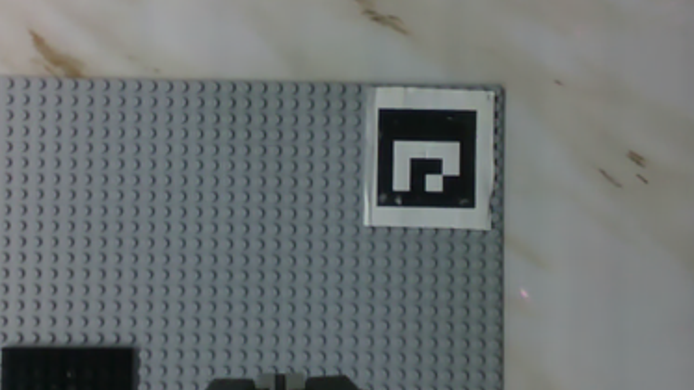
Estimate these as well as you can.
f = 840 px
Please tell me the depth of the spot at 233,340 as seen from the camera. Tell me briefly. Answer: The spot at 233,340 sits about 16.7 inches away.
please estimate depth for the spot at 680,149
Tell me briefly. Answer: About 17.2 inches.
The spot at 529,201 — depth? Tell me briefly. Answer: 17.0 inches, roughly.
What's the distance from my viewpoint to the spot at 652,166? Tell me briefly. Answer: About 17.2 inches.
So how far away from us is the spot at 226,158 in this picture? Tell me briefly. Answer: The camera is 16.6 inches from the spot at 226,158.
